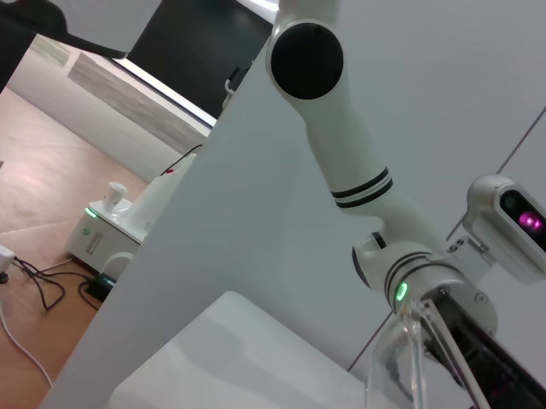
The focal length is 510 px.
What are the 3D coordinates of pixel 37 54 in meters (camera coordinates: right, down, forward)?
(-1.931, -1.221, 4.170)

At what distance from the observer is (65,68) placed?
4.34 m

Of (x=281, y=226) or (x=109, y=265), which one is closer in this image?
(x=281, y=226)

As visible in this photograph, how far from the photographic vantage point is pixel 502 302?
724 millimetres

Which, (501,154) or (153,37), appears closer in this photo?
(501,154)

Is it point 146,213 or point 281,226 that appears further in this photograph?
point 146,213

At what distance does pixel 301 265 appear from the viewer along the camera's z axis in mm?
775

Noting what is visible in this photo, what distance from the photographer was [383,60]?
2.376 ft

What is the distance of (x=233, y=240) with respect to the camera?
791mm

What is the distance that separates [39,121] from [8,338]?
7.549 feet

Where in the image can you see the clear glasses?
[409,359]

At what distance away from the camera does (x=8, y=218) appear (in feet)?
6.69

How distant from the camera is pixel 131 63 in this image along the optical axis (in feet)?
15.67

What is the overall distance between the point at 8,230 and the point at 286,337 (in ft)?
5.26

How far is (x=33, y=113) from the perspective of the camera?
345.4 centimetres

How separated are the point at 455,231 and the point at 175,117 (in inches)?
159.23

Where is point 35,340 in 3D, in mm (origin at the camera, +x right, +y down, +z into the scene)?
(-701, 386, 1504)

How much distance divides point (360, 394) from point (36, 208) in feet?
6.43
